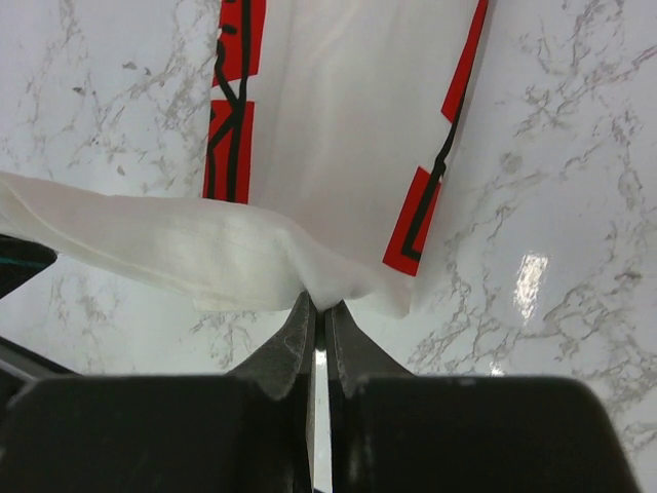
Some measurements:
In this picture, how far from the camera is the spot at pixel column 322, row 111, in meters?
0.290 metres
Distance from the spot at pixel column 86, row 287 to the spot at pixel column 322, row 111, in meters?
0.293 metres
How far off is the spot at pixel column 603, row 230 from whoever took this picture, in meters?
0.237 metres
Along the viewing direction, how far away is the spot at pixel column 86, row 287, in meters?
0.396 metres
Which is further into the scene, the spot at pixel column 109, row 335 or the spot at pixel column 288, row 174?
the spot at pixel column 109, row 335
